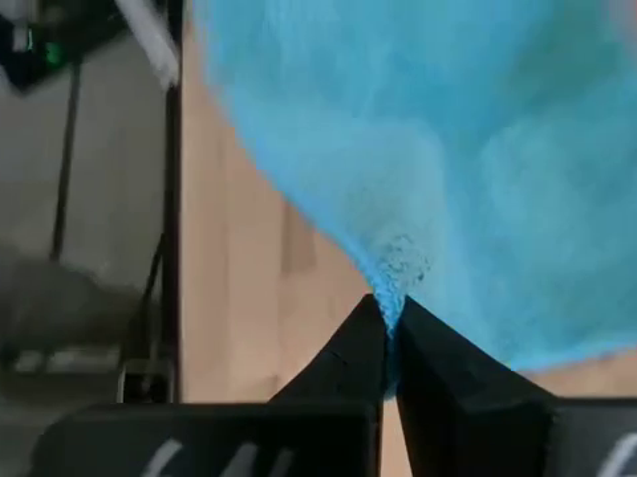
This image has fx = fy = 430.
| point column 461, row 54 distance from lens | 274mm |
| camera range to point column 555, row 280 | 229mm |
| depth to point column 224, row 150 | 397mm |
